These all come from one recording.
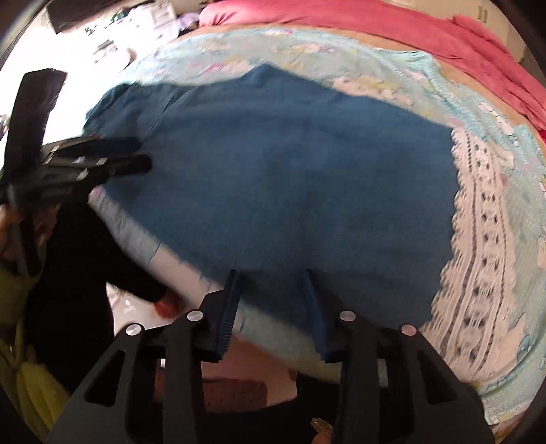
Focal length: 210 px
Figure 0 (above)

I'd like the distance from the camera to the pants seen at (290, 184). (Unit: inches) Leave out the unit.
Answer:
5.4
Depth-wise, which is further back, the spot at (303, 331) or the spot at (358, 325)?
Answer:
spot at (303, 331)
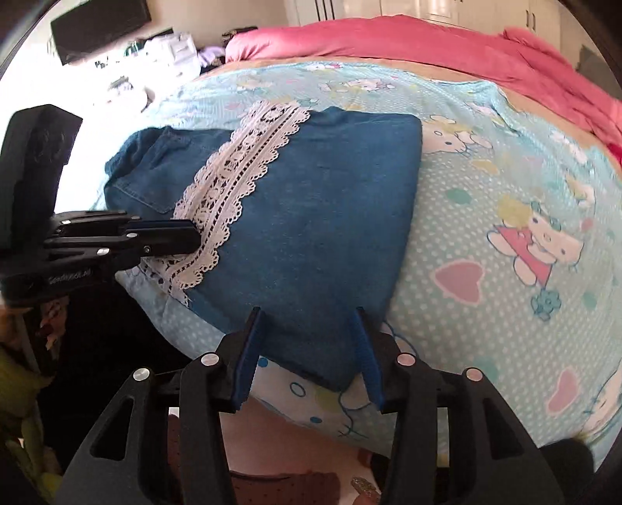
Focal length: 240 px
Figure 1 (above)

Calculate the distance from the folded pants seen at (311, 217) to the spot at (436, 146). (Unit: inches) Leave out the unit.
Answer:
6.2
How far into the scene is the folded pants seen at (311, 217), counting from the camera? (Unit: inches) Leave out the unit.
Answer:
5.8
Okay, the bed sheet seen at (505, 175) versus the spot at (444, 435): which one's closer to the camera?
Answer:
spot at (444, 435)
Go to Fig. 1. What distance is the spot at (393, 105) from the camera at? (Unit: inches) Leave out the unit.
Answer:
10.4
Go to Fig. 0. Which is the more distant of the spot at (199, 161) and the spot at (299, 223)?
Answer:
spot at (199, 161)
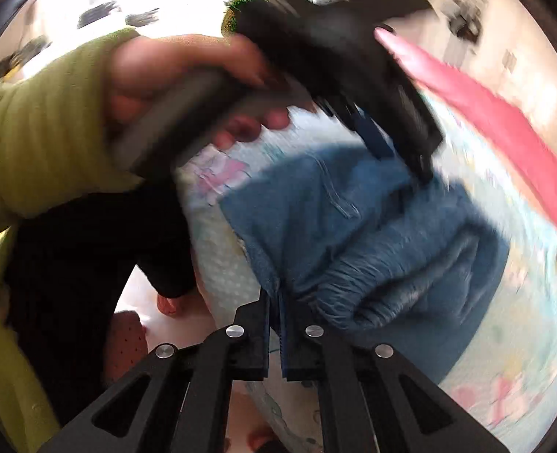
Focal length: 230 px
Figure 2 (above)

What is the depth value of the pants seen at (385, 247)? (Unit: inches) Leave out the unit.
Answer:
4.4
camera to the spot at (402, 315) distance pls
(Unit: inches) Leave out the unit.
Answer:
4.6
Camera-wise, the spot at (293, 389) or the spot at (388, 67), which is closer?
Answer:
spot at (388, 67)
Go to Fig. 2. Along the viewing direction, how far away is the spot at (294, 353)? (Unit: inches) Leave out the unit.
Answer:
2.7
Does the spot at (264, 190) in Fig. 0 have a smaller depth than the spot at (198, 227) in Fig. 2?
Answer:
yes
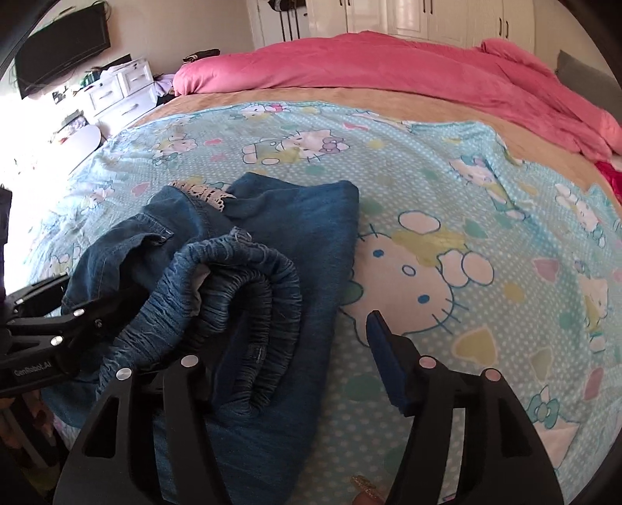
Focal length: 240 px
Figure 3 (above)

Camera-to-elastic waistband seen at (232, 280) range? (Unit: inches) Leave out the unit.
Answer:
4.0
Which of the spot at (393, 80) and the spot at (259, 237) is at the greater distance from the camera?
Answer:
spot at (393, 80)
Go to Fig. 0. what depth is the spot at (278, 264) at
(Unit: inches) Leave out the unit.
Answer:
4.7
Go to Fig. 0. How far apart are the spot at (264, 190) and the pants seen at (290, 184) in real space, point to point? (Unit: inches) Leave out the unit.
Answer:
0.7
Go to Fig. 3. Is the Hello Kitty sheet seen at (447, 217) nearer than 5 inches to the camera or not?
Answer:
no
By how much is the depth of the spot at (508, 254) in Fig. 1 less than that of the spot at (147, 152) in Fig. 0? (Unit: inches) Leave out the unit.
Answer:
2.6
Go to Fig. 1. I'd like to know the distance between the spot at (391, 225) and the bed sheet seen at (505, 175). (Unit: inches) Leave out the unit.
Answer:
6.0
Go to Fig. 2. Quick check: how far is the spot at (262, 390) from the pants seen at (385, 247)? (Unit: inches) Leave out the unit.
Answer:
5.0
